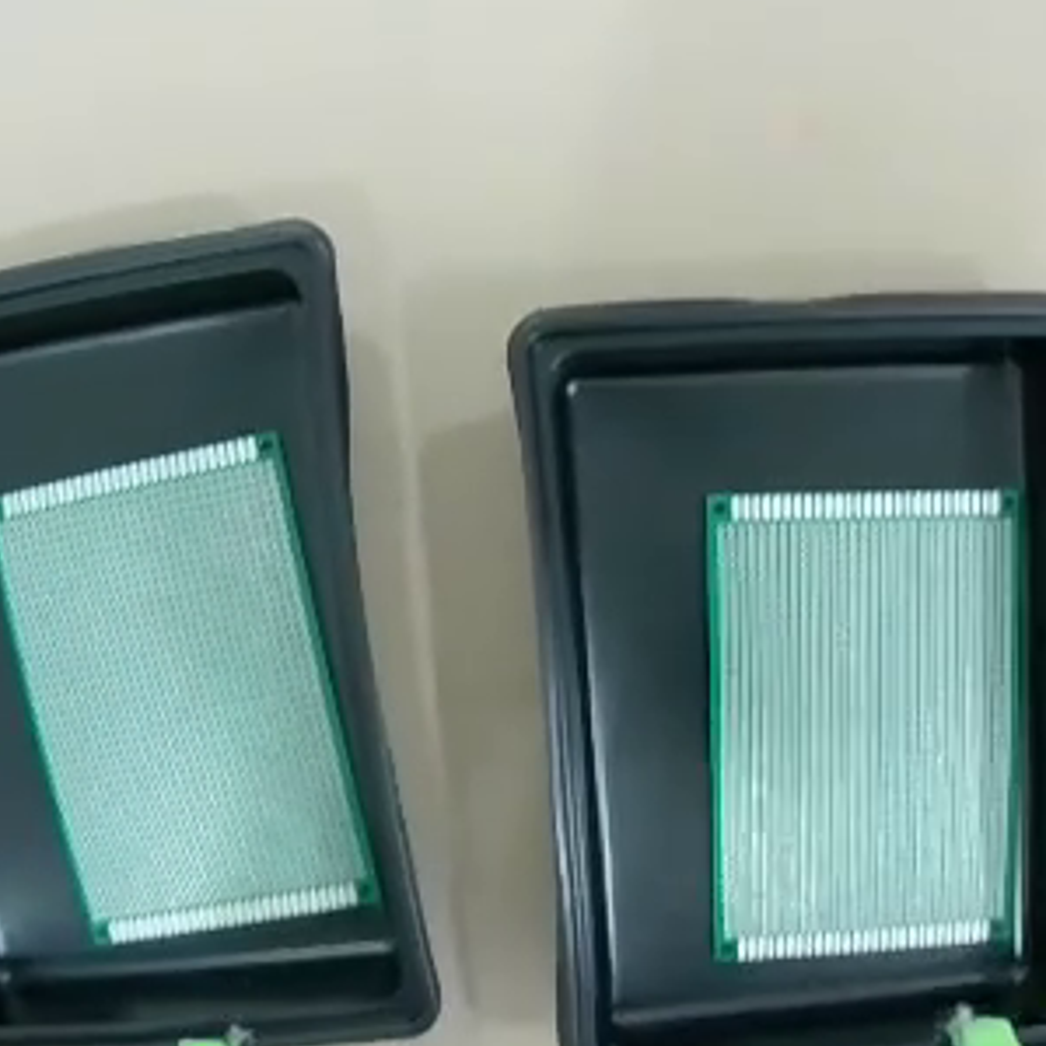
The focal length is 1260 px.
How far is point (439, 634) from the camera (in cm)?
30.4
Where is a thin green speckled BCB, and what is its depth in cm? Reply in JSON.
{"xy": [169, 690], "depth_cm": 29.9}
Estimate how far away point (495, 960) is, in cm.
31.9
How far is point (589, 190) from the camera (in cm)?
28.9
